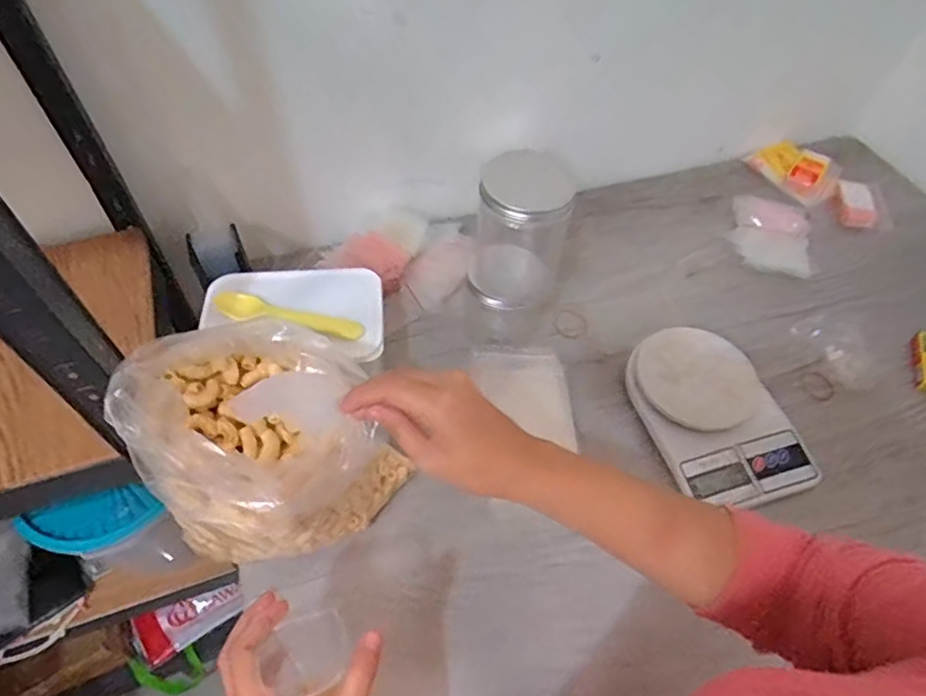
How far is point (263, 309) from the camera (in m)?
0.609
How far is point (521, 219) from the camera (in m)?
0.572
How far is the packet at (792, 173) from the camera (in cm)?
91.7
